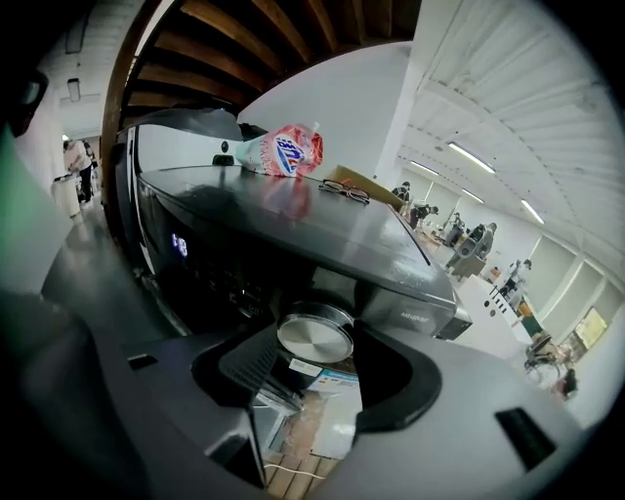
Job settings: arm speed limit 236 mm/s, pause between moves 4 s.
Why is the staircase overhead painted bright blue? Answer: It isn't blue; it's brown.
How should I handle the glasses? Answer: Lift them gently by the frame and avoid touching or scratching the lenses.
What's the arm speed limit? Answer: 236 mm/s
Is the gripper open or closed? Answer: The gripper is open, with a gap between its two fingers.
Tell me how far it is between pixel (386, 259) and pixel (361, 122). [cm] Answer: 161.4cm
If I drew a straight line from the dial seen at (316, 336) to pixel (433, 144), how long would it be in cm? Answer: 496.6cm
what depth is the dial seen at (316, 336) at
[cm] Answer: 9.8cm
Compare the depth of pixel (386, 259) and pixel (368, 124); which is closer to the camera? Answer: pixel (386, 259)
